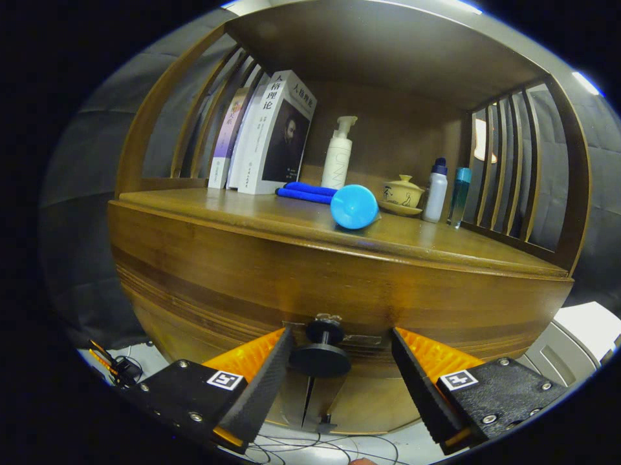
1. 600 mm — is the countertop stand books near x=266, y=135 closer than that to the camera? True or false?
True.
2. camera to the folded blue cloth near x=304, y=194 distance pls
Roughly 32.2 cm.
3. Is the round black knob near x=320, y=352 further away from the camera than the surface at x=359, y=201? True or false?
False.
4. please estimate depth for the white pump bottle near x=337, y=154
Roughly 35.5 cm.
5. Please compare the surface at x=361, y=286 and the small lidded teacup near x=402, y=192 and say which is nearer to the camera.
The surface at x=361, y=286.
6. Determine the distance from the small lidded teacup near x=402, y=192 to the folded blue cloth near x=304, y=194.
Roughly 16.3 cm.
